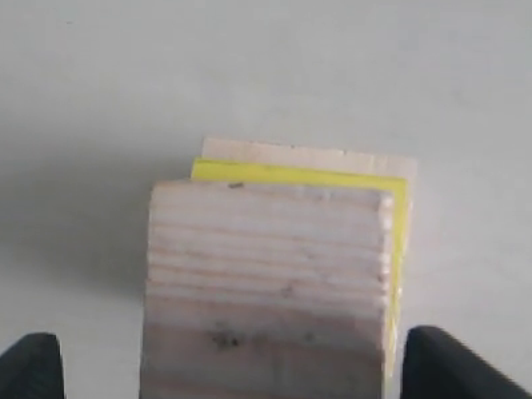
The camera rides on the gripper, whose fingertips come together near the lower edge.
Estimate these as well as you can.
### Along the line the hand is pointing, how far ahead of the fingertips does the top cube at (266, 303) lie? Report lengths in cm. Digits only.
1.6

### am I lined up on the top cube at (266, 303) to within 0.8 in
yes

